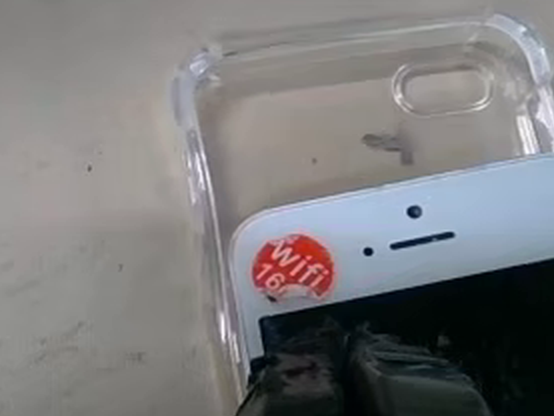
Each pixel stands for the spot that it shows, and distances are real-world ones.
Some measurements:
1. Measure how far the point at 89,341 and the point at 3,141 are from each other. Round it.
About 0.03 meters, straight-line.
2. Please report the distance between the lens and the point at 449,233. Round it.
Roughly 0.11 meters from the viewpoint.
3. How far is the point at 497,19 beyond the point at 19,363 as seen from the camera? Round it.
Roughly 0.03 meters.
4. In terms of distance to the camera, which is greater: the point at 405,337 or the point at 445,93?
I'd go with the point at 445,93.
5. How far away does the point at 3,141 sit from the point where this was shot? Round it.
It's about 0.12 meters away.
